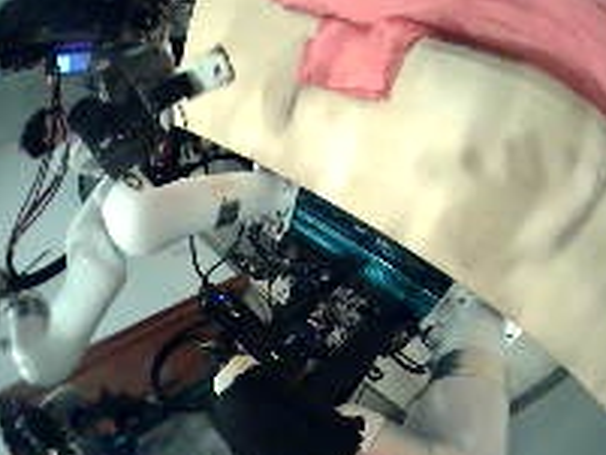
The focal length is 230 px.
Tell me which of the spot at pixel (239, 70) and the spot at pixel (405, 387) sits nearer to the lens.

the spot at pixel (239, 70)

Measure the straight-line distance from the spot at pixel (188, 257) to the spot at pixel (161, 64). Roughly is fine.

200 cm

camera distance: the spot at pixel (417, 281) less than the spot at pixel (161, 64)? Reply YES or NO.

NO

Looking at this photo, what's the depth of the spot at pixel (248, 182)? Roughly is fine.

40 cm

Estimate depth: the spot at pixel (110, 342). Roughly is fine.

102 cm

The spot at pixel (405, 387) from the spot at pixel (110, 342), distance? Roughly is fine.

192 cm

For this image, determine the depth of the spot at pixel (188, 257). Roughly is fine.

189 cm

